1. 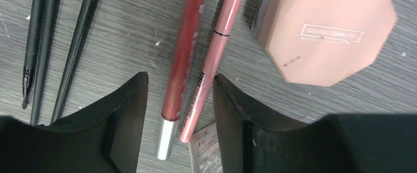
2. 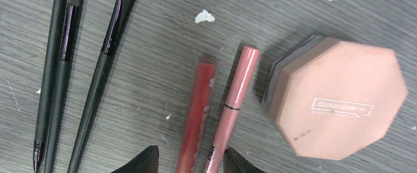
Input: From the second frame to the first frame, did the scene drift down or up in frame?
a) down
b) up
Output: b
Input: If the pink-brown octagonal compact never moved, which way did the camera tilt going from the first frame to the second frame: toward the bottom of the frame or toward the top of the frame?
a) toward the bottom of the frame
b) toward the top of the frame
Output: b
